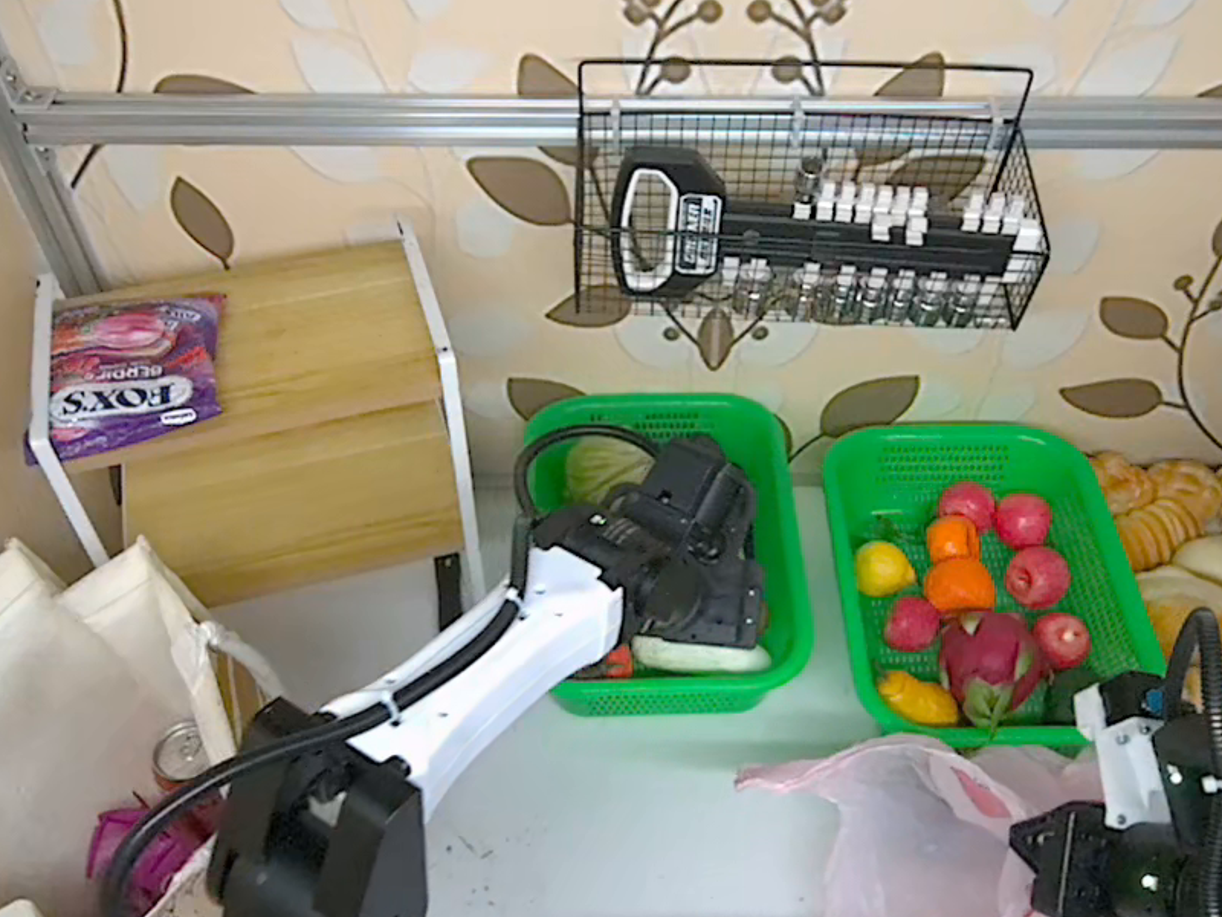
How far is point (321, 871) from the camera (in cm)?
50.8
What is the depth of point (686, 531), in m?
0.701
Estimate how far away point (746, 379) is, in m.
1.166
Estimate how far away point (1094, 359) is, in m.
1.131
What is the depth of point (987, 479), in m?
1.169
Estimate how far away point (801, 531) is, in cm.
106.4
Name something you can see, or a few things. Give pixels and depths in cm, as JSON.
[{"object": "orange tangerine", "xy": [960, 583], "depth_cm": 106.2}, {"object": "pink dragon fruit", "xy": [990, 661], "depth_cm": 96.7}, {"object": "yellow lemon", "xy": [882, 569], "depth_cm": 109.1}, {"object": "red apple", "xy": [1039, 580], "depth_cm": 106.8}]
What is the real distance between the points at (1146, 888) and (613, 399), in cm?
72.5
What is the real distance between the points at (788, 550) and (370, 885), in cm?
63.1
